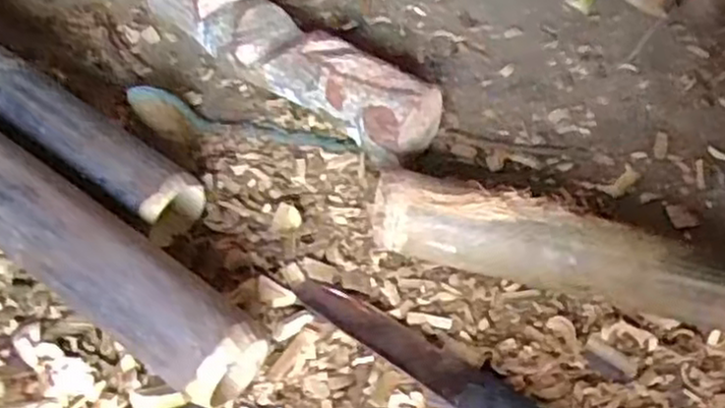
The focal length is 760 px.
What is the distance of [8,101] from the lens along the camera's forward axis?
621 millimetres

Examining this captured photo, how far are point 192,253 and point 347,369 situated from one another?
0.158 meters

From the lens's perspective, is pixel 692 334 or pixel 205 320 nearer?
pixel 205 320

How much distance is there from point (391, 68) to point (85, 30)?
0.331m

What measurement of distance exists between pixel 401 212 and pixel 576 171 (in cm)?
20.1

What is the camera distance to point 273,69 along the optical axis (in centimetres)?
68.7

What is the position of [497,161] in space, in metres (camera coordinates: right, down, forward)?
(0.123, -0.038, 0.690)

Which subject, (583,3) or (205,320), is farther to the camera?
(583,3)

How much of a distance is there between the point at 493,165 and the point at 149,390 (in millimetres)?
353

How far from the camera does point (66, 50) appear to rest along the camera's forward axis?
30.34 inches

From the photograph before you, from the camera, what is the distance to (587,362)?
560 millimetres

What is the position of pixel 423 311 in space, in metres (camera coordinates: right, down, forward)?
(0.048, 0.084, 0.584)

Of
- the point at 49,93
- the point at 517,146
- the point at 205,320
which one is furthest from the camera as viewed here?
the point at 517,146

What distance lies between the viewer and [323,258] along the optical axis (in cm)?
61.4

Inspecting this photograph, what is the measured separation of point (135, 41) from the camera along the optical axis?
0.783 m

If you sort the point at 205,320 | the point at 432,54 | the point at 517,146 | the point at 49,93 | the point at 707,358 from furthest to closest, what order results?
the point at 432,54 > the point at 517,146 > the point at 49,93 > the point at 707,358 > the point at 205,320

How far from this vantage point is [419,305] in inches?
23.11

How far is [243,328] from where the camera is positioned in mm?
496

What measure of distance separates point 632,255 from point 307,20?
1.422 feet

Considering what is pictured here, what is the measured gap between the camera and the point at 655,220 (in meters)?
0.647

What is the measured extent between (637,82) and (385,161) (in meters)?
0.290

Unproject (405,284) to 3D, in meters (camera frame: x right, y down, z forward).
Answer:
(0.035, 0.065, 0.601)

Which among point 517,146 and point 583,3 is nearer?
point 517,146
